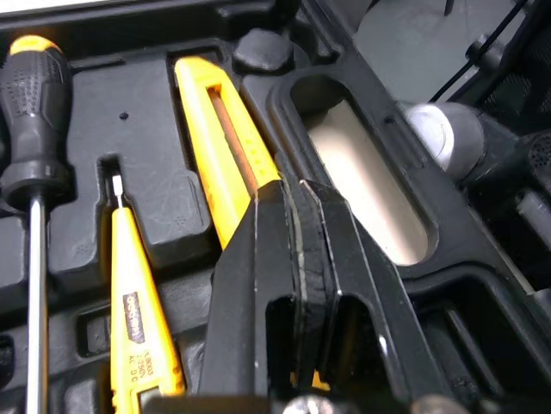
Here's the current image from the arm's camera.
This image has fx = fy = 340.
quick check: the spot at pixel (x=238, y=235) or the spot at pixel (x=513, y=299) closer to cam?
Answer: spot at pixel (x=238, y=235)
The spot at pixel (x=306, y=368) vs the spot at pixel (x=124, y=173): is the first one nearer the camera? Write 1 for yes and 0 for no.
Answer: 1
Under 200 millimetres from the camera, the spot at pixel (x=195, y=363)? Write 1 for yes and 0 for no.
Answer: 1
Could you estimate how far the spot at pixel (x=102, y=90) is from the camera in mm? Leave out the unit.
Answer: 137
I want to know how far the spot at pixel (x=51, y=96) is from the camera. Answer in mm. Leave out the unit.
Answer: 129
